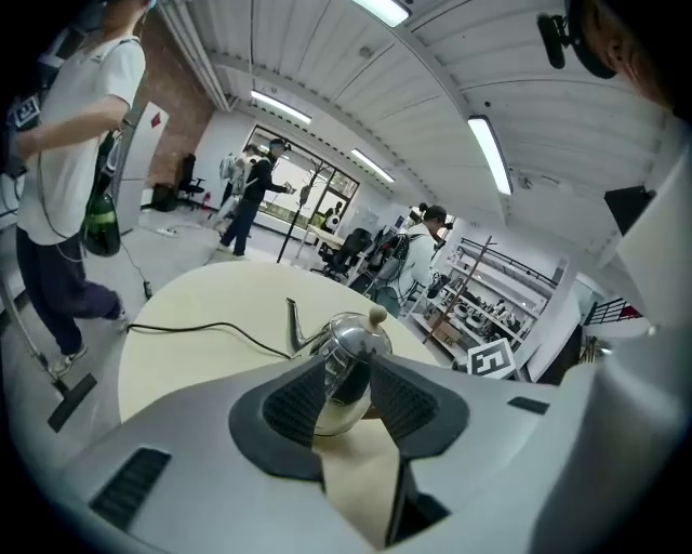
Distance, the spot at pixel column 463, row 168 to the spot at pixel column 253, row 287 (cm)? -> 336
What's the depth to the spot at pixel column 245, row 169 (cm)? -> 181
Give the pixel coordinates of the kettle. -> column 351, row 358
